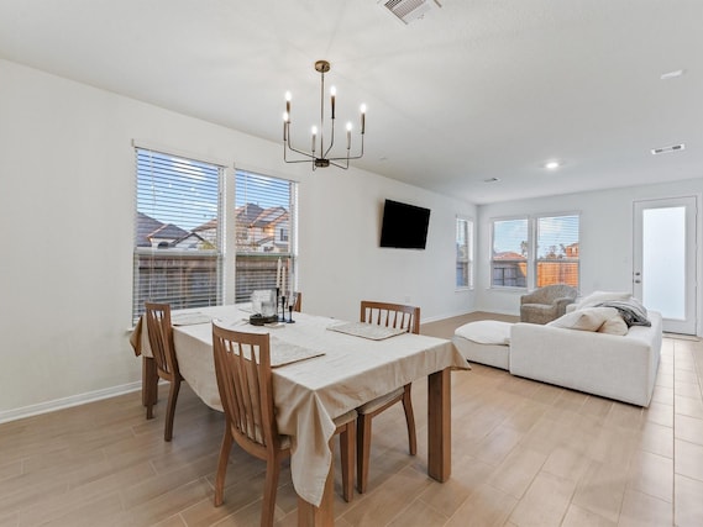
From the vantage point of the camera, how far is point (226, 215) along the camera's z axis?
137 inches

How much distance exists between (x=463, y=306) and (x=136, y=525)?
6.88 m

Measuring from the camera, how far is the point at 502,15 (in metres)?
1.88

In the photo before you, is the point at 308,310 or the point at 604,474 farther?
the point at 308,310

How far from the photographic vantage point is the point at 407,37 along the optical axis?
207 centimetres

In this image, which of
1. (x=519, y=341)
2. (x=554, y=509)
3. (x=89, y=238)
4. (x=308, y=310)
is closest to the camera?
(x=554, y=509)

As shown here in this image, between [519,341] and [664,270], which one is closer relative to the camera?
[519,341]

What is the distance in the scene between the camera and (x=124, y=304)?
113 inches

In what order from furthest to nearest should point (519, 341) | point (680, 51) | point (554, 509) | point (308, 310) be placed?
point (308, 310)
point (519, 341)
point (680, 51)
point (554, 509)

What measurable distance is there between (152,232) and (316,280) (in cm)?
195

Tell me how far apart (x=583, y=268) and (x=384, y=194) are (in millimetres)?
4076

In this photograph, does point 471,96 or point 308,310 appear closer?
point 471,96

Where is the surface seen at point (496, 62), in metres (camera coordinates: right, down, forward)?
(0.99, -1.38, 2.32)

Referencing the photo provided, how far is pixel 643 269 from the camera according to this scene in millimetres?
5713

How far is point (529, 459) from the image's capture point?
2021mm

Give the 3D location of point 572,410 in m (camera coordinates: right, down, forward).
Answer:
(1.75, 1.16, 2.70)

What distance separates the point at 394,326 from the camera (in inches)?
94.7

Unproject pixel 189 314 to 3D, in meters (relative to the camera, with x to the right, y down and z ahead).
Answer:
(-1.22, 0.38, 2.51)

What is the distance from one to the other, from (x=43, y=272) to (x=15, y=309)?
31 cm

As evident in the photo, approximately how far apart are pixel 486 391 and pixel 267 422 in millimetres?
2400

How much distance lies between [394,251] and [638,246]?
410 centimetres

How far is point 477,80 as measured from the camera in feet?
8.41

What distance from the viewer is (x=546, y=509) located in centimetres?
162
